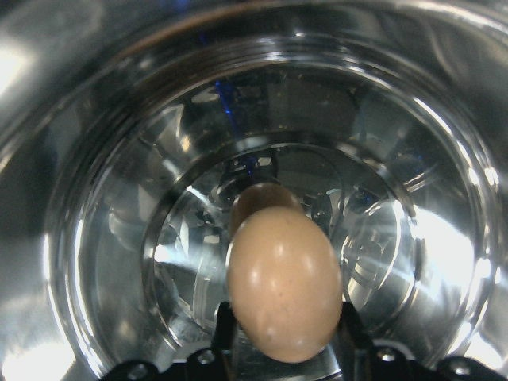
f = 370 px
<question>I'd like to know the width of the tan egg at (284, 279).
(A) 2.0 cm (B) 6.2 cm (C) 4.2 cm (D) 2.9 cm</question>
<answer>(C) 4.2 cm</answer>
<question>Estimate the camera's range to the tan egg at (284, 279).
(A) 5.1 cm (B) 3.2 cm (C) 8.1 cm (D) 12.8 cm</question>
<answer>(D) 12.8 cm</answer>
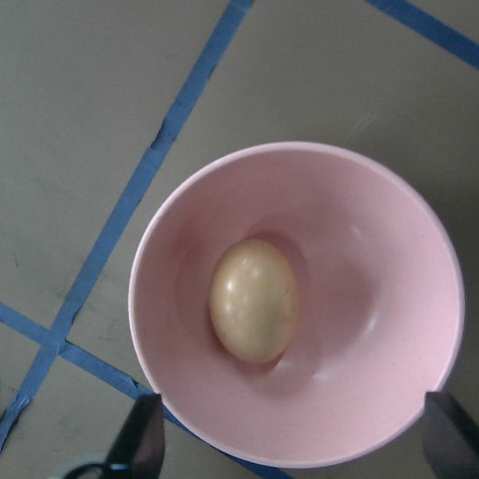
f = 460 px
<question>I'd like to know the width of the pink bowl.
(A) 4.6 cm (B) 13.3 cm (C) 7.8 cm</question>
<answer>(B) 13.3 cm</answer>
<question>Estimate the camera's range to the egg.
(A) 20.8 cm (B) 38.2 cm</question>
<answer>(A) 20.8 cm</answer>
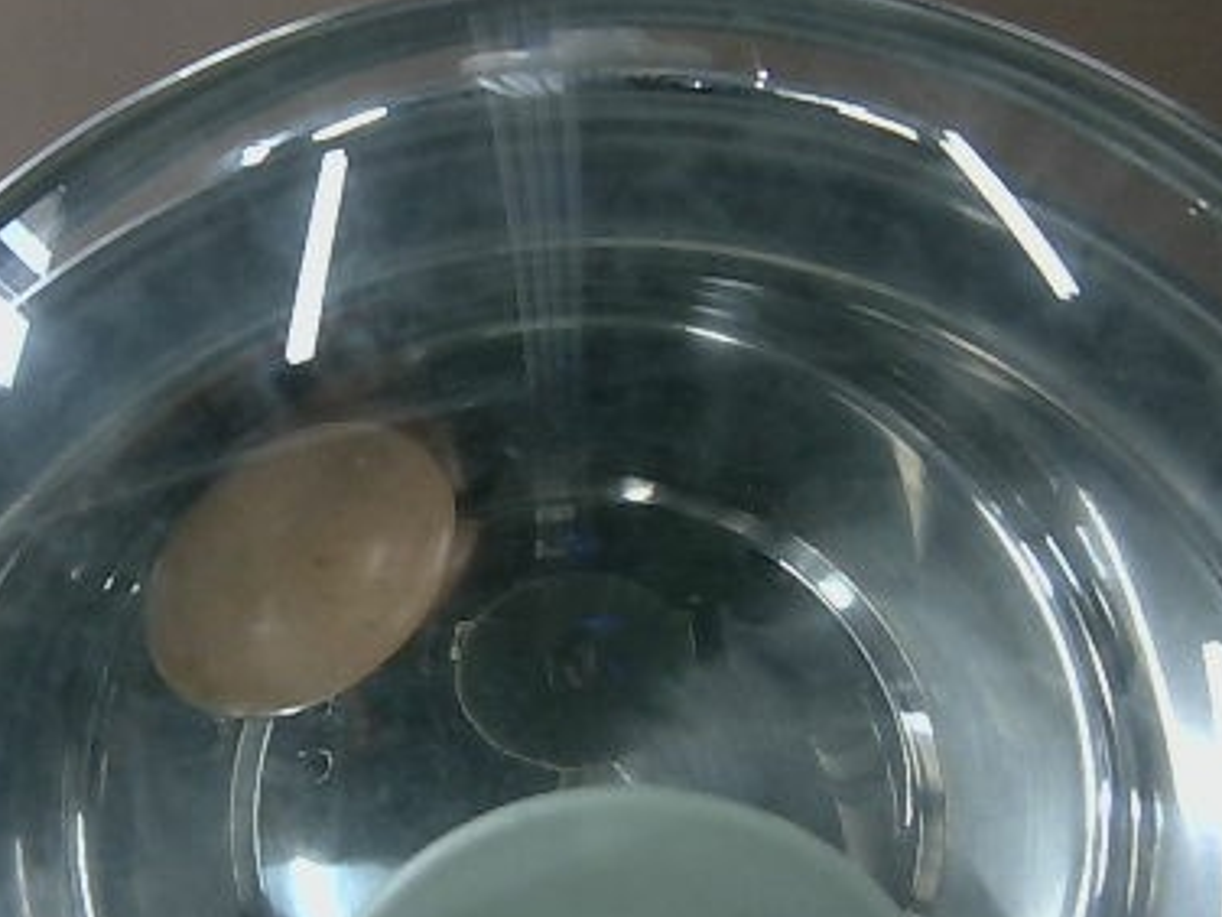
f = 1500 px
<question>Estimate the camera's range to the tan egg at (303, 567).
(A) 24.6 cm (B) 48.4 cm (C) 34.5 cm</question>
<answer>(A) 24.6 cm</answer>
